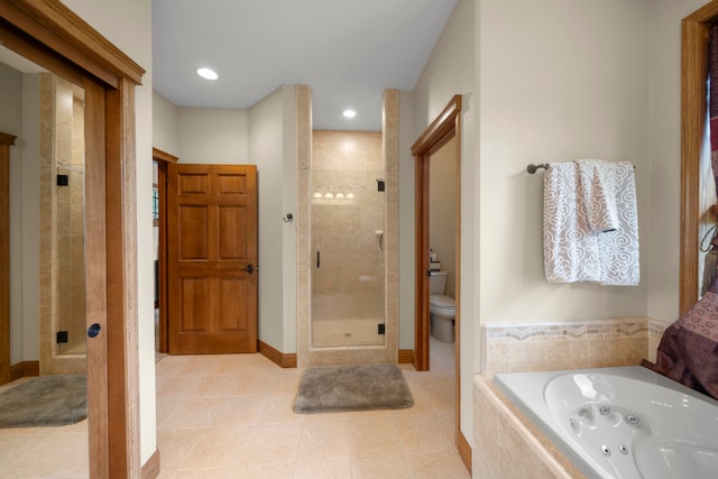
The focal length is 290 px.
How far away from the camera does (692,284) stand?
4.22 feet

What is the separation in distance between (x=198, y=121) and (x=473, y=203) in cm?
303

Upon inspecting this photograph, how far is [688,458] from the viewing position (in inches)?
42.1

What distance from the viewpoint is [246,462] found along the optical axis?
1.57m

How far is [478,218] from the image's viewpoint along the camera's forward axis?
1.38 m

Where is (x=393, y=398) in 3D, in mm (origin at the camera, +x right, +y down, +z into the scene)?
(253, 1179, 2131)

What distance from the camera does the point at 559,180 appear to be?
1309 millimetres

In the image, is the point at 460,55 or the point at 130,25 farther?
the point at 460,55

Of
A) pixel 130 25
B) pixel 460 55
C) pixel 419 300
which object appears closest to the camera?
pixel 130 25

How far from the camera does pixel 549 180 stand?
1.32 meters

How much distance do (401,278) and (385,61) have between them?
1875mm

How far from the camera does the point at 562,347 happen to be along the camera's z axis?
141 centimetres

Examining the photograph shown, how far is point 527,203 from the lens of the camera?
4.56 ft

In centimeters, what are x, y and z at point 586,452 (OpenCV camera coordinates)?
(70, 66, 88)

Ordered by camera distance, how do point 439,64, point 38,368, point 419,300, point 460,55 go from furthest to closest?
1. point 419,300
2. point 439,64
3. point 460,55
4. point 38,368

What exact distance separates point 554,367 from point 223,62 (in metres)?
3.04

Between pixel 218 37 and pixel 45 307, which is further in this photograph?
pixel 218 37

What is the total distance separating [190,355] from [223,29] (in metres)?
2.90

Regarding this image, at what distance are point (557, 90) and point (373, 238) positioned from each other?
1777mm

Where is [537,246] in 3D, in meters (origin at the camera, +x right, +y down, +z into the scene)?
(0.87, 0.03, 1.40)

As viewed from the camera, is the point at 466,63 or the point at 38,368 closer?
the point at 38,368

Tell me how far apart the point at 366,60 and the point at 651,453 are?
109 inches

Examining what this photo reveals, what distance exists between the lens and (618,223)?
1.33m
